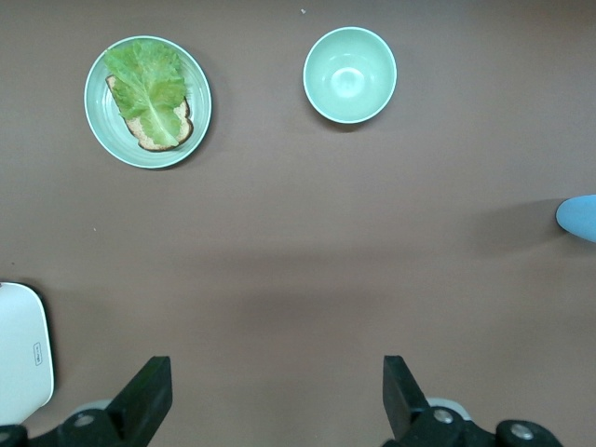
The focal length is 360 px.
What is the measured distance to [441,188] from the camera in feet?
1.948

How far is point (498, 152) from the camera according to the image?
1.916ft

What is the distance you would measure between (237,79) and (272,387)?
534mm

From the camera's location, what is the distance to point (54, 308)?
0.636 m

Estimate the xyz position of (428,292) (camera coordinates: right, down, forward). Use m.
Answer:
(0.220, 0.112, 0.619)

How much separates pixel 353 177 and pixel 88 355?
568mm

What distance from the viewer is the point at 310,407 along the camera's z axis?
0.654 meters

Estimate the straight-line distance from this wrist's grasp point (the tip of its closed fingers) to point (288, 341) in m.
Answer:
0.492

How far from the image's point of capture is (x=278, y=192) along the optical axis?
1.966ft

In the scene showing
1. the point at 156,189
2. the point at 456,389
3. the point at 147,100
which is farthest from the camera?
the point at 456,389

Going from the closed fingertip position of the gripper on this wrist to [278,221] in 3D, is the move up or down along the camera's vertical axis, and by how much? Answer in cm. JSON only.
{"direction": "up", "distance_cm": 7.3}

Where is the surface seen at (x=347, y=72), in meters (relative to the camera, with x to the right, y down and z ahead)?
(0.073, -0.241, 0.558)

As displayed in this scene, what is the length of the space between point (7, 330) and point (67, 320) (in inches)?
3.84

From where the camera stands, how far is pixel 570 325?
2.047ft

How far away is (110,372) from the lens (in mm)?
652

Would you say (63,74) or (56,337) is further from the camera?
(56,337)

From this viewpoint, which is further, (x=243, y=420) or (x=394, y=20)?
(x=243, y=420)

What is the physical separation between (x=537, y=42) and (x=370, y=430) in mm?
713

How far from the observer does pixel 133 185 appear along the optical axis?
602 mm

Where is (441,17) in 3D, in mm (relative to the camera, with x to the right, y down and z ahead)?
(219, -328, 557)

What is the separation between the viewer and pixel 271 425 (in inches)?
25.99

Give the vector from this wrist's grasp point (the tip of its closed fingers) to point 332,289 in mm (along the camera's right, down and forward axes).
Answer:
(65, 44, 457)

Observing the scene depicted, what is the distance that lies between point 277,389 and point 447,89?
587 mm

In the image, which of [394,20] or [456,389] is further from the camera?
[456,389]

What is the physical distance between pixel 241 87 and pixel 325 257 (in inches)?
12.21

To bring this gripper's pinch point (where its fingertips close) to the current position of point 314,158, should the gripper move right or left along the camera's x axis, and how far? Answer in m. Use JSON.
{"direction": "right", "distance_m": 0.032}

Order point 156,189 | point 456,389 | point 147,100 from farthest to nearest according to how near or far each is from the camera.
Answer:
point 456,389 > point 156,189 > point 147,100
